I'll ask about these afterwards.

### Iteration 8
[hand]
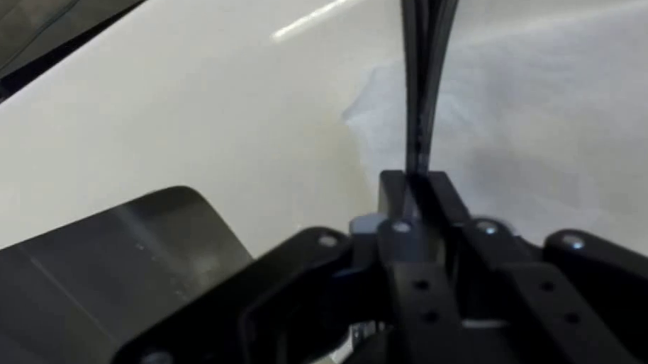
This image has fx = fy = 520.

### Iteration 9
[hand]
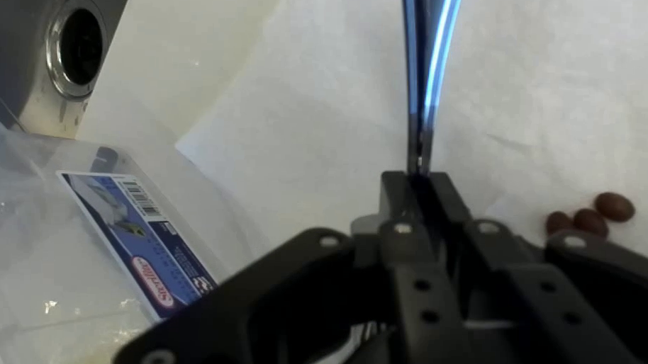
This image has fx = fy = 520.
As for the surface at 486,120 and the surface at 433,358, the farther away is the surface at 486,120.
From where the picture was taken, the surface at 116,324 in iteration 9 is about 18.4 cm away.
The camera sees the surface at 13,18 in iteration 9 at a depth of 64.9 cm.
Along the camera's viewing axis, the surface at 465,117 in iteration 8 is 21.0 cm out.
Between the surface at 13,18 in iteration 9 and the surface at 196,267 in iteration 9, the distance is 58.7 cm.
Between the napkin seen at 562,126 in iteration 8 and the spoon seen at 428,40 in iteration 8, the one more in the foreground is the spoon.
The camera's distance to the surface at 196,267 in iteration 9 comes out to 23.6 cm.
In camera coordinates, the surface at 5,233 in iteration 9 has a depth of 18.0 cm.
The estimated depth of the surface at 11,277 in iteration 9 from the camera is 16.6 cm.
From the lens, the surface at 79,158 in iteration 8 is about 30.4 cm away.
